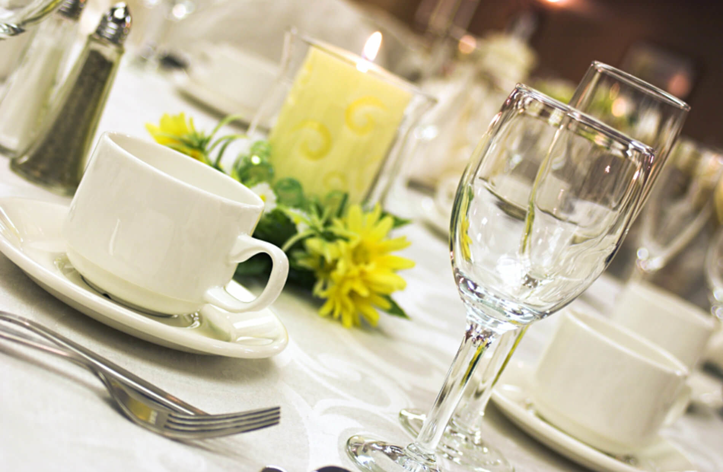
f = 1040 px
width across the glass candle holder near (338, 119):
96 mm
max dimension of the white ceramic cup near (163, 231):
96 mm
the white ceramic cup near (163, 231) observed depth:
437 mm
